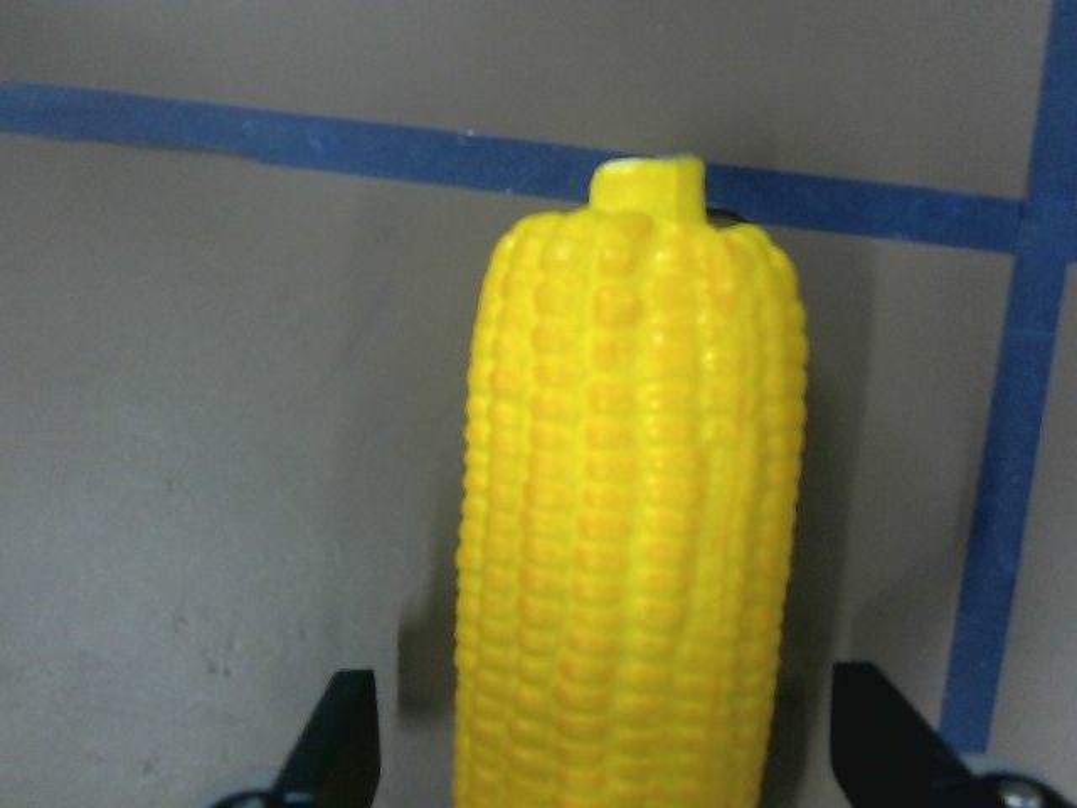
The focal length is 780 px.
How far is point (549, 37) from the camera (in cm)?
14.0
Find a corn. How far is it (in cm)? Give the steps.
Position in the image: (641, 352)
Edge pixels: (465, 475), (795, 497)
Apparent span = √((795 - 465)² + (497 - 475)²) = 331 px
Actual span ≈ 4.7 cm
Depth = focal length × actual span / apparent span = 780 × 4.7 / 331 = 11.1 cm
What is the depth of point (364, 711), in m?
0.135
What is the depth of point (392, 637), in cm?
15.2
